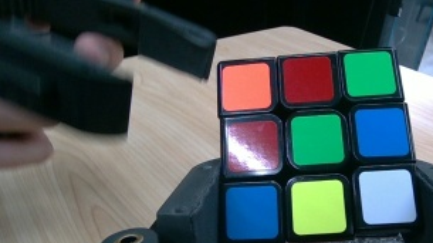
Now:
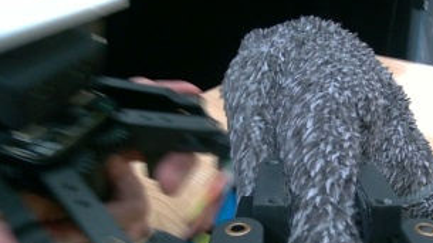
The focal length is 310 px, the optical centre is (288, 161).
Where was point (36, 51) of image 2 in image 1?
out of view
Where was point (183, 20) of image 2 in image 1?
out of view
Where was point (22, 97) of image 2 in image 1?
out of view
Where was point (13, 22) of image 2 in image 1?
out of view
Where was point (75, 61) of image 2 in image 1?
out of view
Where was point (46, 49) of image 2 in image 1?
out of view
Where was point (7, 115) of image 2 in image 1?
out of view
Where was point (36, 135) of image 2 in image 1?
out of view
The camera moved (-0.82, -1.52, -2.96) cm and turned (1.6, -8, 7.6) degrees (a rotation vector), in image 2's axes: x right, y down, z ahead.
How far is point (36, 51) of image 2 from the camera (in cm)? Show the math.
In image 1: out of view, so can't triangulate
Depth by eye ≈ 11.7 cm
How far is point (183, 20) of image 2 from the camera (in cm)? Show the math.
In image 1: out of view, so can't triangulate
Depth by eye ≈ 97.4 cm
